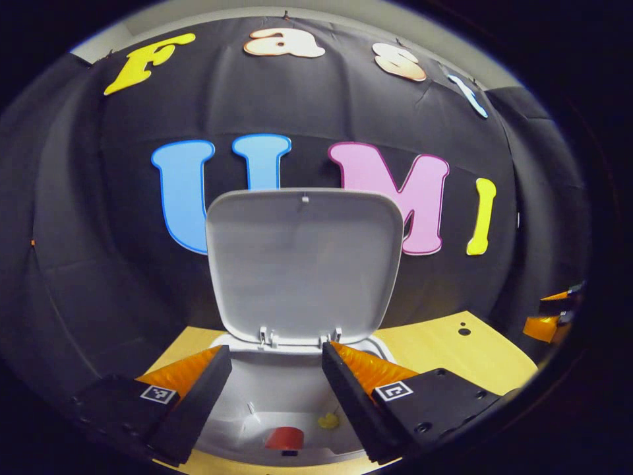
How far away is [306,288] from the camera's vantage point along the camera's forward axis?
216mm

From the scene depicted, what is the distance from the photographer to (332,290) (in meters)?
0.220

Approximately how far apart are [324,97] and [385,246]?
428mm

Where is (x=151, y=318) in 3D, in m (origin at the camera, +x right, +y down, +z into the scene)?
(-0.517, 0.300, 0.473)

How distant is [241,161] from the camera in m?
0.405

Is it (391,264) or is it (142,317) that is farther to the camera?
(142,317)

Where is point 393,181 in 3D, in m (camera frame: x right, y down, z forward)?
(0.195, -0.153, 0.479)

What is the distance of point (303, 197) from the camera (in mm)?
182

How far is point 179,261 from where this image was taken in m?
0.441

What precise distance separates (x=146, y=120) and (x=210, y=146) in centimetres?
22.4

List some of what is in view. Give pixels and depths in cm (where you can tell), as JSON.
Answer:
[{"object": "open bin", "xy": [282, 396]}, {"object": "upright lid", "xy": [306, 264], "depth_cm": 20.7}]

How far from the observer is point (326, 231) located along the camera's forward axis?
0.198 metres

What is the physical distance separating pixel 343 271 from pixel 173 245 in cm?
43.0

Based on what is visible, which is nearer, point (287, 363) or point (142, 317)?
point (287, 363)

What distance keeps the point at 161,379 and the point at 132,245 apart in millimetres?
538

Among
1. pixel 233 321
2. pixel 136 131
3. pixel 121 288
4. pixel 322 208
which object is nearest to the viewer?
pixel 322 208

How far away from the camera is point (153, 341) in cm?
49.7

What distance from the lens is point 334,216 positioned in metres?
0.193
